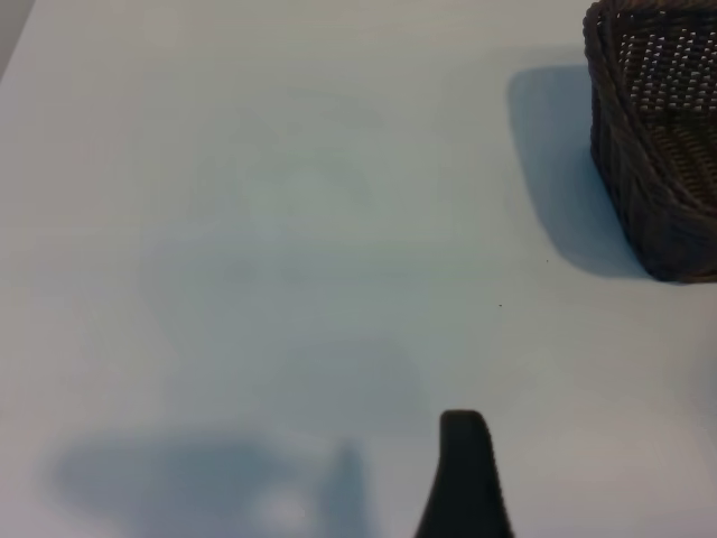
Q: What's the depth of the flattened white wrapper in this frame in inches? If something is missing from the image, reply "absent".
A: absent
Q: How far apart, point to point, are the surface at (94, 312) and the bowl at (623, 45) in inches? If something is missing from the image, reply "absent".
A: absent
